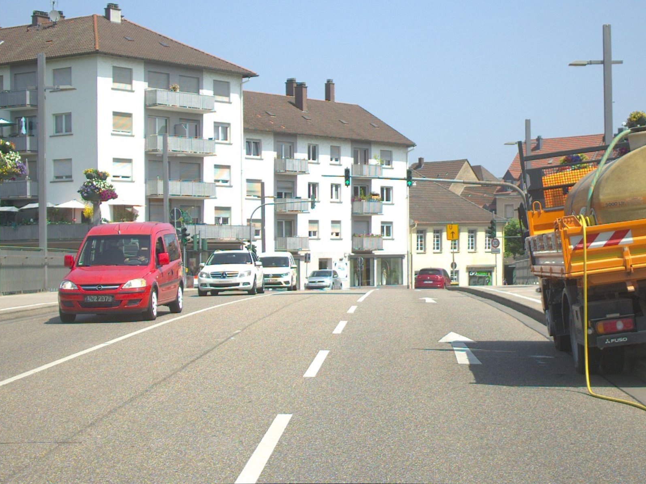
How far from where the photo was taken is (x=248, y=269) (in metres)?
42.7

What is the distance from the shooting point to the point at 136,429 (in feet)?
33.8

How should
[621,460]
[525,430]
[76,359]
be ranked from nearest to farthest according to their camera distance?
[621,460], [525,430], [76,359]

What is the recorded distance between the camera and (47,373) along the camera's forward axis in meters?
14.4

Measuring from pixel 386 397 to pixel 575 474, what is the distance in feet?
13.1

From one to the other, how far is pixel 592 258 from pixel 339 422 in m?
3.53

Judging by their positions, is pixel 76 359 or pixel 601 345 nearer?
pixel 601 345

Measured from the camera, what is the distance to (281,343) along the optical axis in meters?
17.9

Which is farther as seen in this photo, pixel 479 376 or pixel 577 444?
pixel 479 376

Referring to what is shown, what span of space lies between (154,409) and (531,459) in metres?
3.58

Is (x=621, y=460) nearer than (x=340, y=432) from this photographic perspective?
Yes

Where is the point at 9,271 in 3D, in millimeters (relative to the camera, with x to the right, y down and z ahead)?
(-8158, 754, 35971)

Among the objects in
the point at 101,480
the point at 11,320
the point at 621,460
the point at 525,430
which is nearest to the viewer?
the point at 101,480

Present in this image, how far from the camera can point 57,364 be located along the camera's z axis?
15.4m

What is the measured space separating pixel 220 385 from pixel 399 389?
1.70m

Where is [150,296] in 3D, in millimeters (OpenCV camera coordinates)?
(-2969, 936, 23788)

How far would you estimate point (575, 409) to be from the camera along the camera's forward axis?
1151 centimetres

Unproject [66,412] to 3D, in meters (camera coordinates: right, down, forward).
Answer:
(-2.10, 1.38, 11.32)

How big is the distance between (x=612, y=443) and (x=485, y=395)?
292 centimetres

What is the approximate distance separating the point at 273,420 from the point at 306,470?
7.40 feet

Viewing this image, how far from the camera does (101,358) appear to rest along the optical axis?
1617 cm

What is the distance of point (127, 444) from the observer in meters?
9.51

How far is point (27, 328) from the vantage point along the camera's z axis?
74.2ft
